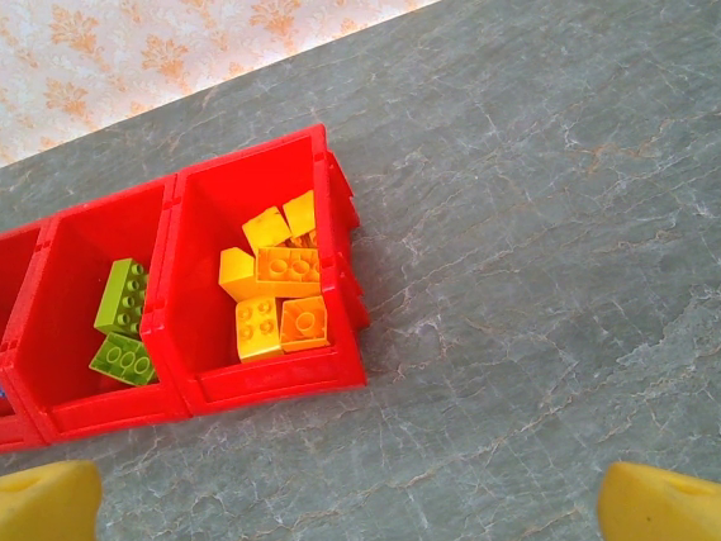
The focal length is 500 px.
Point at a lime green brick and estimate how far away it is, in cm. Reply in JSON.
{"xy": [123, 360], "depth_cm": 37.6}
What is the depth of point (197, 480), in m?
0.335
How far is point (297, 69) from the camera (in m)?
0.536
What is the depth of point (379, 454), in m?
0.302
